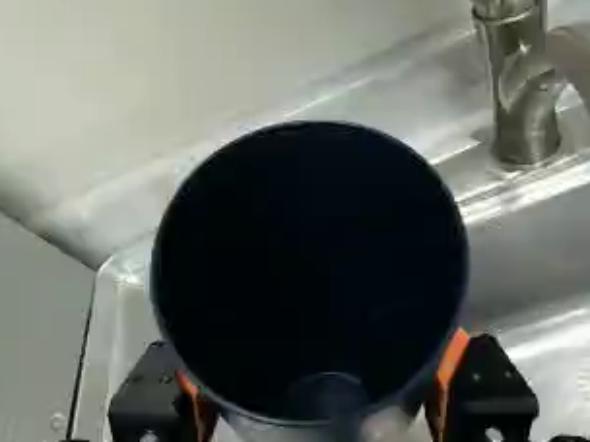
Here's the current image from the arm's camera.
Farther one, the spot at (383, 303) or the spot at (458, 68)?

the spot at (458, 68)

Farther one, the spot at (507, 30) or the cup at (307, 247)?

the spot at (507, 30)

Estimate how far from the lens the spot at (241, 59) is.

446 mm

Estimate depth: the spot at (66, 161).

516 mm

How far away does the spot at (148, 146) sit from the point where this was shot?

510 mm

How far off is the spot at (140, 177) from whoever took this picture?

519 mm

